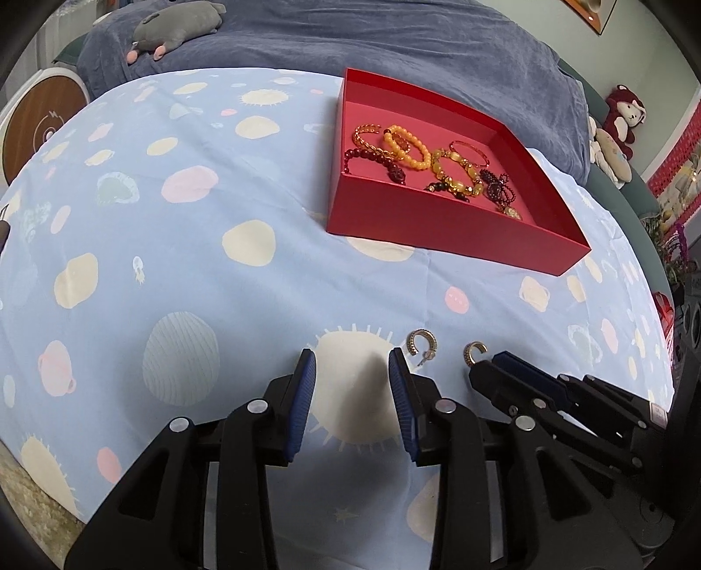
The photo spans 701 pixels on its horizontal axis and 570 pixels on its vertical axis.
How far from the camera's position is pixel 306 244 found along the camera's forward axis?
0.538 feet

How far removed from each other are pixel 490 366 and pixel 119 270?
0.737ft

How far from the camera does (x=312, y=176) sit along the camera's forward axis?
7.83 inches

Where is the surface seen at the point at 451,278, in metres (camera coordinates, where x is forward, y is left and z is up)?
(0.179, -0.070, 0.005)

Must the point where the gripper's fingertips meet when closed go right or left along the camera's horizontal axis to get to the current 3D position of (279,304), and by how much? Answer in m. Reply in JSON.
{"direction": "left", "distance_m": 0.038}

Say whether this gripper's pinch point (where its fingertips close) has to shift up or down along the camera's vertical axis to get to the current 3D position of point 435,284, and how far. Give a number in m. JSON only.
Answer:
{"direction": "up", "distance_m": 0.035}

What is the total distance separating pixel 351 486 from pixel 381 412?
0.135 ft

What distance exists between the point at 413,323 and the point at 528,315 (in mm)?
108

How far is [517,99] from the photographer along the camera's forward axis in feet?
2.786

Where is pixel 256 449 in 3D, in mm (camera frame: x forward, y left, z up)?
(62, 26, -46)

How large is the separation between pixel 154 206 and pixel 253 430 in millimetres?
173

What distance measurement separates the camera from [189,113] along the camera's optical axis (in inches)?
8.67

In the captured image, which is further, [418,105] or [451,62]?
[451,62]

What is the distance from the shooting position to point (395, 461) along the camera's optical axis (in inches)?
4.40

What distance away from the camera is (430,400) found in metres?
0.083

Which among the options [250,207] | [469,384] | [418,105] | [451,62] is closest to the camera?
[469,384]

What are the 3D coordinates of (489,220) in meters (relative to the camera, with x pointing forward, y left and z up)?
(0.158, -0.091, 0.043)

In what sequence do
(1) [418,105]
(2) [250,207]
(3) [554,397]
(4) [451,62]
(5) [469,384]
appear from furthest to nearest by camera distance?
(4) [451,62]
(1) [418,105]
(2) [250,207]
(5) [469,384]
(3) [554,397]

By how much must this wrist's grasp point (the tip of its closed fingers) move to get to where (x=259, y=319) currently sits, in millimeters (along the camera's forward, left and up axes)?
(3, 47, 17)

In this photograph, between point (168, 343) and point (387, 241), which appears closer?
point (168, 343)

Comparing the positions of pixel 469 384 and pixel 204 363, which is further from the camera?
pixel 469 384

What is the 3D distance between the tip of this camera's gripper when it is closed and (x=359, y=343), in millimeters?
12

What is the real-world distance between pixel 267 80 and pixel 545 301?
17.98 inches

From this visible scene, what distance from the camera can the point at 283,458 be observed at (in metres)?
0.065

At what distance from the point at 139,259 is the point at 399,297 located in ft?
0.545

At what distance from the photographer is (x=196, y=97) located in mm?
249

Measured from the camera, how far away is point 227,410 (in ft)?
0.350
